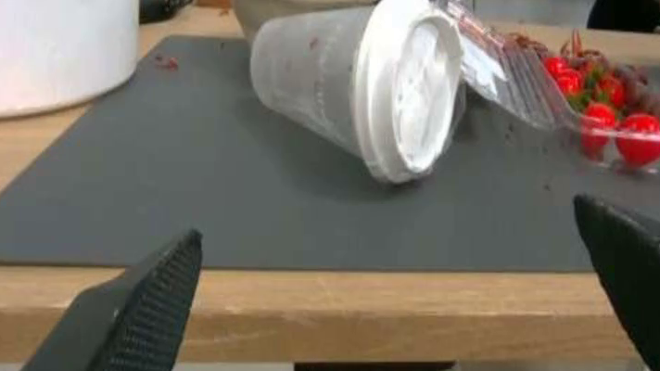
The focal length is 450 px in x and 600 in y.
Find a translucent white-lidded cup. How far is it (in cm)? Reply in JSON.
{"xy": [364, 75], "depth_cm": 24.3}
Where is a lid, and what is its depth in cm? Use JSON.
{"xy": [408, 75], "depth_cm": 25.8}
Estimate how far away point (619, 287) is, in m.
0.100
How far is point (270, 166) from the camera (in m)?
0.311
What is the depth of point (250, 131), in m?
0.353
